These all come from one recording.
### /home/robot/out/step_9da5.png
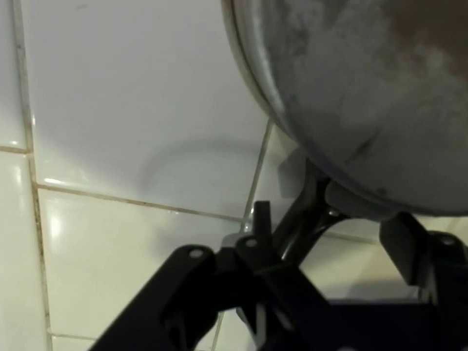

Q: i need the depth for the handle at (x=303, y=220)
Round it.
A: 0.16 meters.
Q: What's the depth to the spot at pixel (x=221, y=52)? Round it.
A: 0.15 meters.
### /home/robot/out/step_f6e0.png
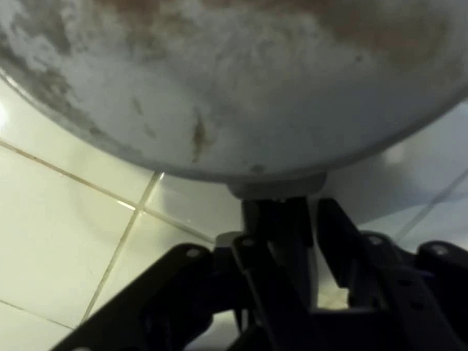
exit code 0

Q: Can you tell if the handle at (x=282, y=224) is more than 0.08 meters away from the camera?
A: Yes.
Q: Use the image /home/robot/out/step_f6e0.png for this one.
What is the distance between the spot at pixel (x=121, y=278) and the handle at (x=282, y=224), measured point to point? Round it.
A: 0.11 meters.
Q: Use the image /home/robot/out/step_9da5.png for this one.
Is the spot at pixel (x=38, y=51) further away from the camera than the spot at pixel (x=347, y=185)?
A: Yes.
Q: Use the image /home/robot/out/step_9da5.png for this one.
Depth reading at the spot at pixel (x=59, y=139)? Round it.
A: 0.17 meters.
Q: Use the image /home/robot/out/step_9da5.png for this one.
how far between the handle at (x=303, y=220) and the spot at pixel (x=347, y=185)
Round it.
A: 0.06 meters.
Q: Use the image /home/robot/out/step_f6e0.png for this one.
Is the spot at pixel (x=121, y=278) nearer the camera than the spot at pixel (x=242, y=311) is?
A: No.
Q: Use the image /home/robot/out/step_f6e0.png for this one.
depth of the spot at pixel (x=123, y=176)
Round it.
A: 0.17 meters.
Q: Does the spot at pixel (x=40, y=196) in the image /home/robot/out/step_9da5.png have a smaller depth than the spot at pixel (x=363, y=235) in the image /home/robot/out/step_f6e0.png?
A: No.
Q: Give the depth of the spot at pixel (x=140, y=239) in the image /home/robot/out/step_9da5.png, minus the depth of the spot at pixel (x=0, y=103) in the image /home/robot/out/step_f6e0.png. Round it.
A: 0.04 meters.
